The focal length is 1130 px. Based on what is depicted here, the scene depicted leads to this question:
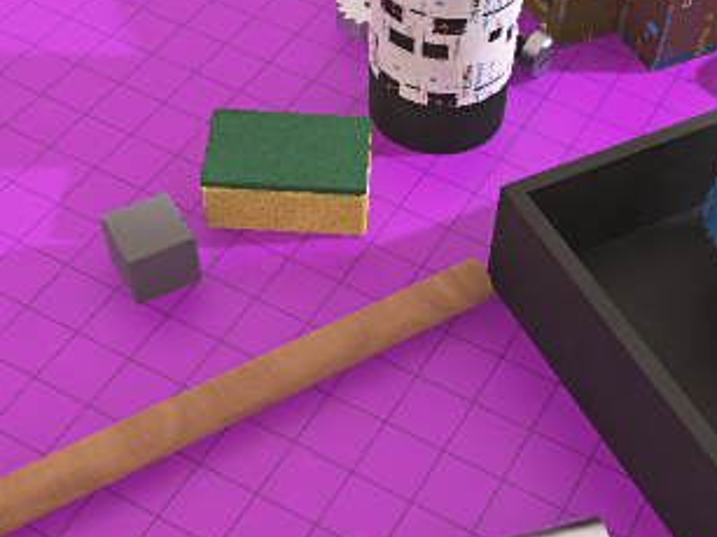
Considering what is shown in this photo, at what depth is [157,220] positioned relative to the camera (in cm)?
61.4

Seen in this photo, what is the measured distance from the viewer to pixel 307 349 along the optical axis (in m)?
0.576

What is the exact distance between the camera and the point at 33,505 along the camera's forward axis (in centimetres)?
52.6

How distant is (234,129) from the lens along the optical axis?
0.658 meters

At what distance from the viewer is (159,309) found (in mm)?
624

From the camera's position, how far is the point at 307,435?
1.879 feet

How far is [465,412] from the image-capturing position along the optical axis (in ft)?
1.911
